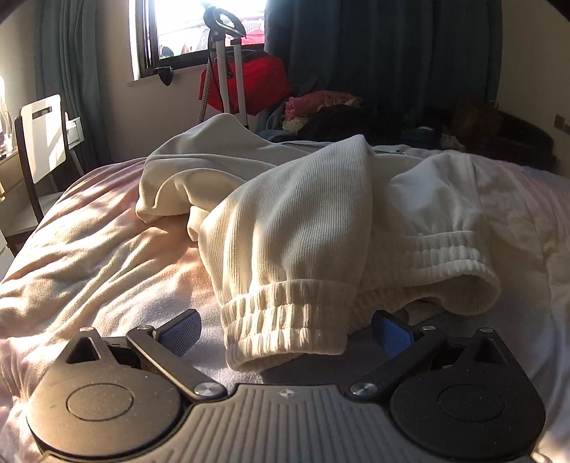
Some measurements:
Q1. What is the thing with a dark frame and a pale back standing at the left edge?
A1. It looks like a chair with a dark frame and a light-coloured back.

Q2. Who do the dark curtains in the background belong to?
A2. I can't tell who owns the curtains from this photo.

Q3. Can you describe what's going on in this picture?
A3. A cream knitted garment lies crumpled on a large, cloth-covered surface that looks like a bed, with two dark gripper fingers reaching in from the bottom. Behind it are a window, dark curtains, a red item and a pile of other fabrics.

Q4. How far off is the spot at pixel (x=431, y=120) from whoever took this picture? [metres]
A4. 1.039 m.

